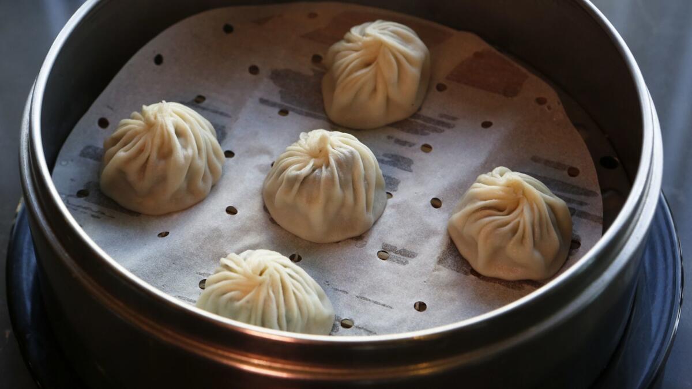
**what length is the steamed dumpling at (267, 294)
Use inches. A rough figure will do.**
Somewhere around 2 inches.

